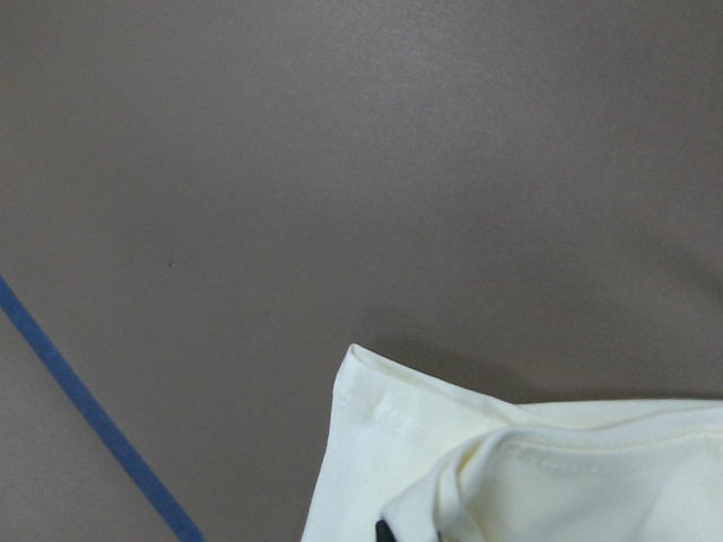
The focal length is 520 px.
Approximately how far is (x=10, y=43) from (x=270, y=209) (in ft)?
0.568

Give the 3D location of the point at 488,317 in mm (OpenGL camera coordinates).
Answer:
(45, -18, -188)

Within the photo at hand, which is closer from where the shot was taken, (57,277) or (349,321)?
(349,321)

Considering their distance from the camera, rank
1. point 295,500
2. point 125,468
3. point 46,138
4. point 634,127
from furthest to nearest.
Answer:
point 46,138, point 125,468, point 295,500, point 634,127

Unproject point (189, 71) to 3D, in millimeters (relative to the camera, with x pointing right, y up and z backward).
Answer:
(-77, 88, -232)

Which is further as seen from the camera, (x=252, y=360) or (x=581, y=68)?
(x=252, y=360)

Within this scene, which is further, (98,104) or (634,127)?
(98,104)

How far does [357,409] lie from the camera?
0.192 meters

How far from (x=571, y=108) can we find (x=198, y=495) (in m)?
0.210

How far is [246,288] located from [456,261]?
8.7 cm

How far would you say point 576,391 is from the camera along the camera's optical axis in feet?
0.583

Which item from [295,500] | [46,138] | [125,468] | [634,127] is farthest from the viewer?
[46,138]

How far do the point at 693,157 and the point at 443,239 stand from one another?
86 mm

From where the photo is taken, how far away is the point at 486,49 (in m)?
0.195

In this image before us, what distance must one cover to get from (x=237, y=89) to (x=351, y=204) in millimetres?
74

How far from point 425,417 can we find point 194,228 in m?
0.125

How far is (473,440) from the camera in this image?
0.171m

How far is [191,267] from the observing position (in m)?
0.226

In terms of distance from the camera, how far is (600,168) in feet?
0.592

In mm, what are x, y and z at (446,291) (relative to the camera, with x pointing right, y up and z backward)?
(31, -8, -193)

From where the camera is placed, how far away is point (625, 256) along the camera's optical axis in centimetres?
17.6

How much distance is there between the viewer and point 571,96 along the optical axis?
0.185 m

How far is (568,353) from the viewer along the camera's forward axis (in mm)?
179
